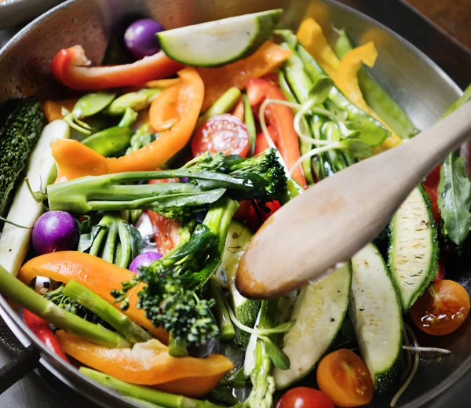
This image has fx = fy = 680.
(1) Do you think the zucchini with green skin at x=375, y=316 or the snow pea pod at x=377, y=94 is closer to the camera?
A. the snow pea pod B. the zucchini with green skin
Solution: B.
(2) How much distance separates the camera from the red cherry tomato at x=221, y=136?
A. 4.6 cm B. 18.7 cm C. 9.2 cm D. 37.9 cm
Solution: D.
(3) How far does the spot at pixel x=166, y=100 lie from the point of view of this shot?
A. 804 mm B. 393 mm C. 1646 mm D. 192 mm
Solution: B.
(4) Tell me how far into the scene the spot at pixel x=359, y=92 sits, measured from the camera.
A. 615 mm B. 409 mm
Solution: B.
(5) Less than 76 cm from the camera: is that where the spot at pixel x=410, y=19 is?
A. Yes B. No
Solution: A.
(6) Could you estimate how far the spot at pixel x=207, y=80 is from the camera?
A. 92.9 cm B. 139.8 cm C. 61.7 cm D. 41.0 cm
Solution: D.
